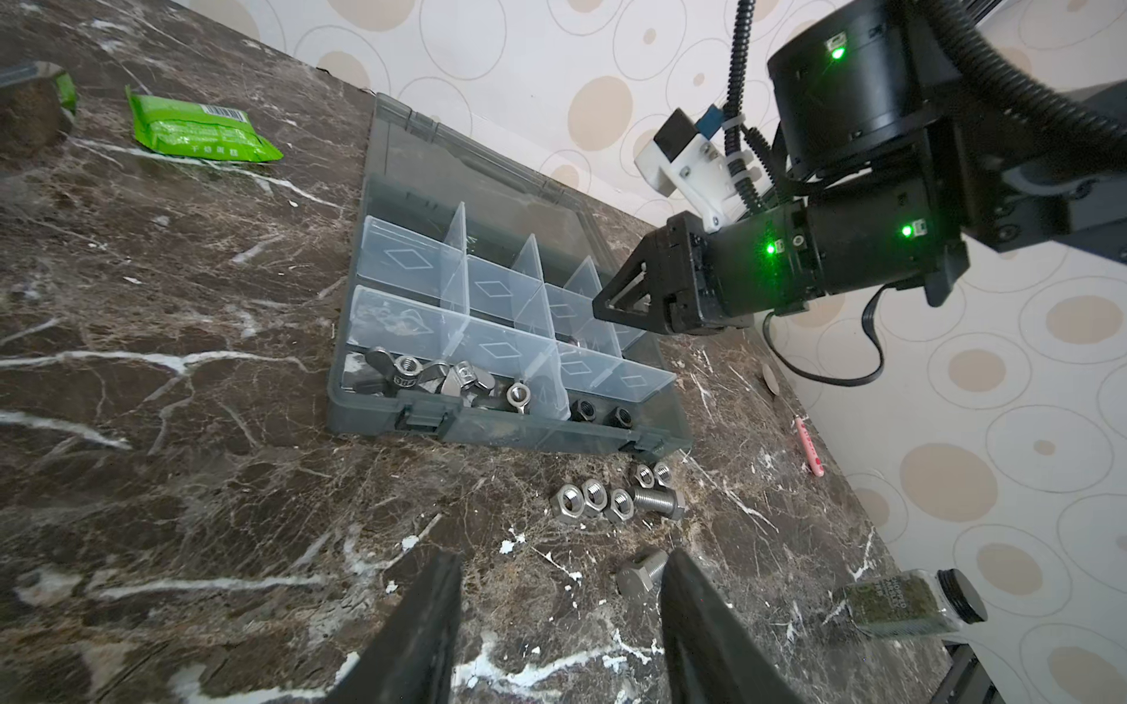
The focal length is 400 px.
Q1. Find the grey plastic organiser box located at column 464, row 287 in the image. Is the green packet to the right or left of it?
A1. left

Q2. Starting at the grey plastic organiser box located at column 464, row 287 in the picture, would you move down or up to reach the green packet?
A2. up

Q3. Does the width of the green packet exceed 0.06 m? Answer yes or no.
A3. No

